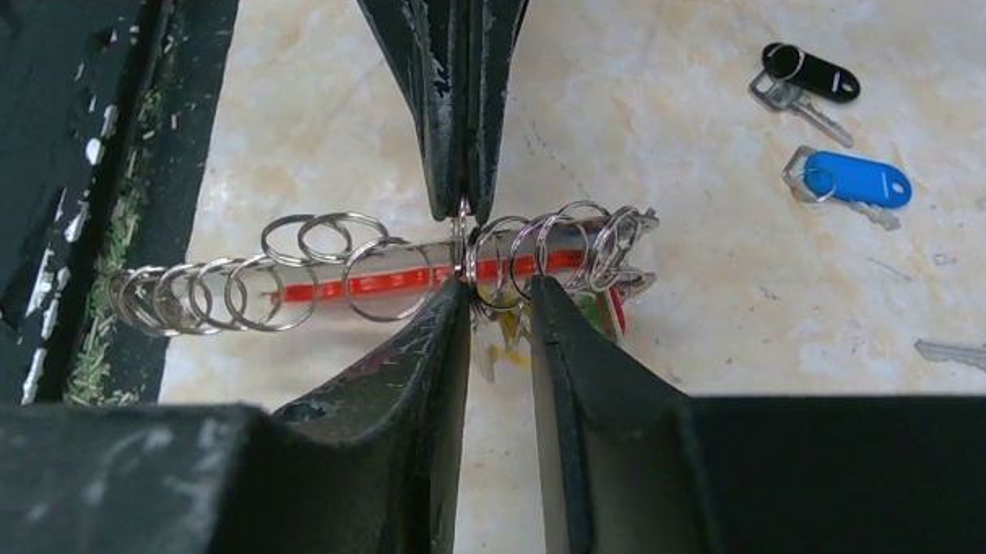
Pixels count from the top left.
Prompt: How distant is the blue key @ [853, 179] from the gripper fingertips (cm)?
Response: About 19.7cm

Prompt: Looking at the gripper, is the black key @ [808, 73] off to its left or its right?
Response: Right

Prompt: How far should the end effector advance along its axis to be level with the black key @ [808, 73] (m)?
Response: About 0.158m

